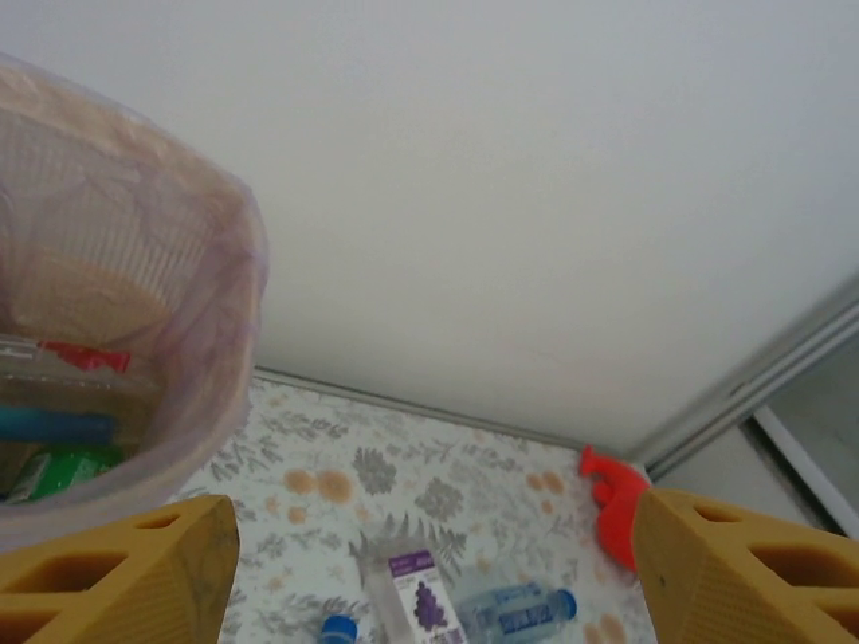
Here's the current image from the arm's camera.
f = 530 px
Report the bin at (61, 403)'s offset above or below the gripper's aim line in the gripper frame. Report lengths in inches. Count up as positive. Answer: -4.3
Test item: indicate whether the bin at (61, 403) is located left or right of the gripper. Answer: left
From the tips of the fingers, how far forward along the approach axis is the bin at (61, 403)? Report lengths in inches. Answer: 7.7
